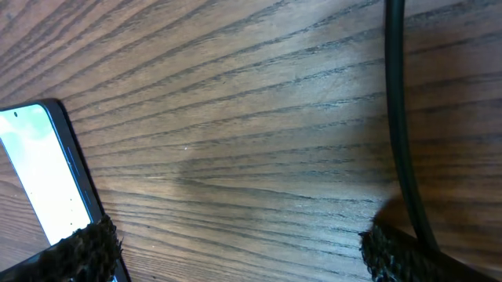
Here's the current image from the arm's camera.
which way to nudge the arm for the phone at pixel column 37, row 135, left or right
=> left
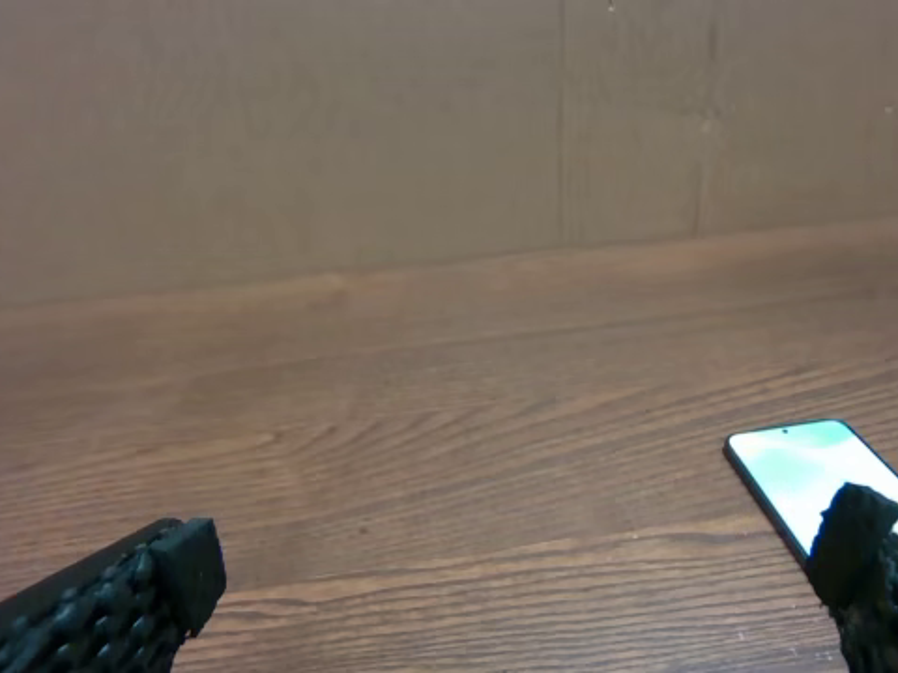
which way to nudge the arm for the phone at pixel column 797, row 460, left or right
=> right
